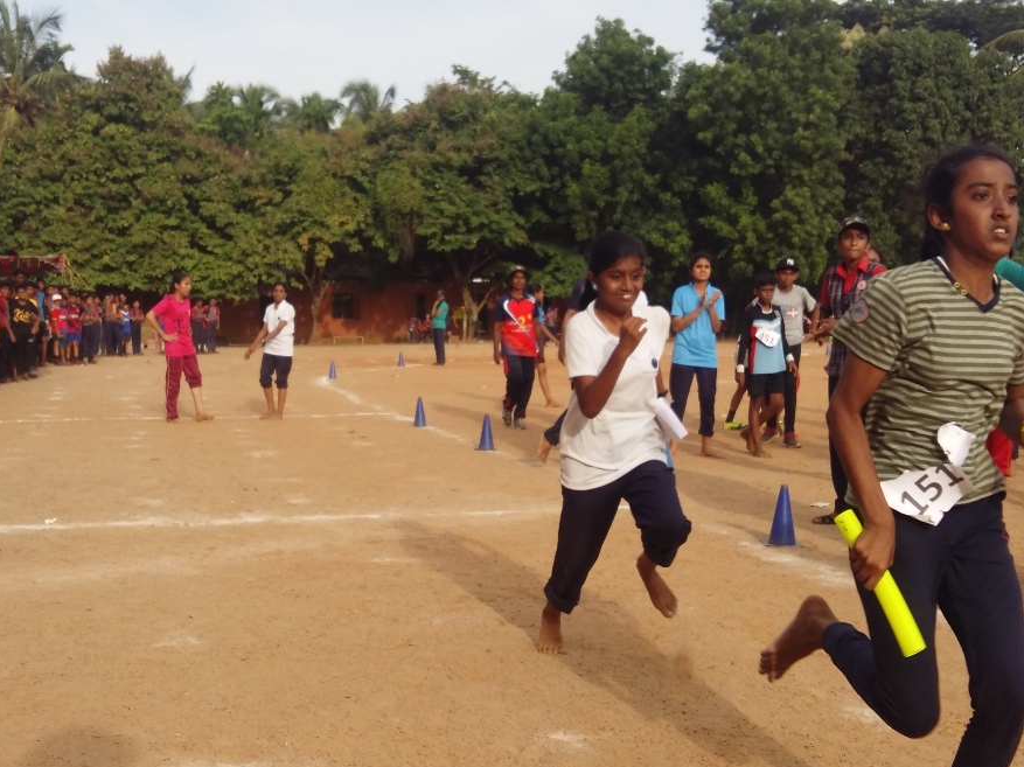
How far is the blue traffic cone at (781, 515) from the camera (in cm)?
822.7
